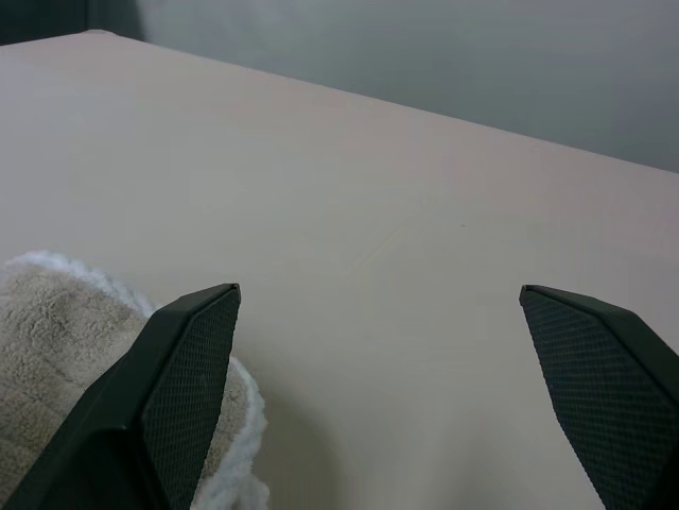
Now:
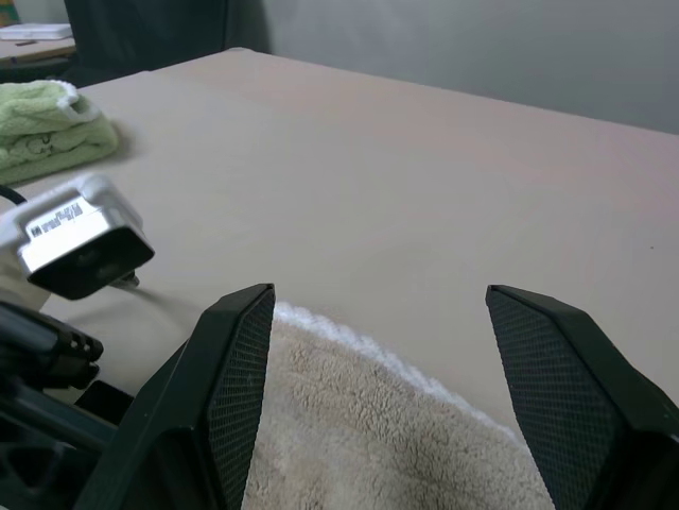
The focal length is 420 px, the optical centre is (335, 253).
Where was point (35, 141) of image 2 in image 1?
out of view
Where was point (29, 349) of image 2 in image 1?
out of view
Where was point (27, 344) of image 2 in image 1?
out of view
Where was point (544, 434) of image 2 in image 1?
on the gripper
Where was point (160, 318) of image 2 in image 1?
out of view
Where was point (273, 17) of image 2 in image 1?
[142, 0]
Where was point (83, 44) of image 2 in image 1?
out of view
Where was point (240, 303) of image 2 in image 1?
on the gripper
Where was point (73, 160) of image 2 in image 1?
out of view
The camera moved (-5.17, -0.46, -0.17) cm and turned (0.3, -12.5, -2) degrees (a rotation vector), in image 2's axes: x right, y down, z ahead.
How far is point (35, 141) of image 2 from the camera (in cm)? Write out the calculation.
In image 1: out of view, so can't triangulate
Estimated depth ≈ 40.4 cm
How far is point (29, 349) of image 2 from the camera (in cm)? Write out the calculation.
In image 1: out of view, so can't triangulate
Estimated depth ≈ 14.3 cm
